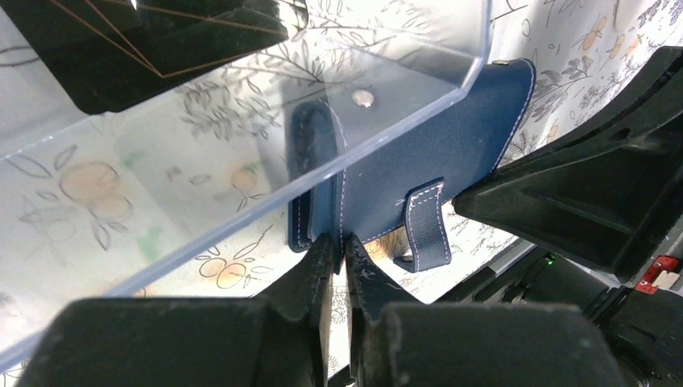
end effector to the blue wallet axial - 11 millimetres
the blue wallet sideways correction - right: 20 millimetres
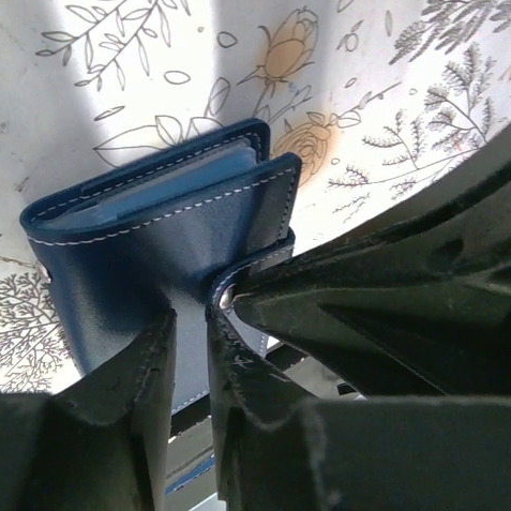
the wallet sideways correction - left: 10 millimetres
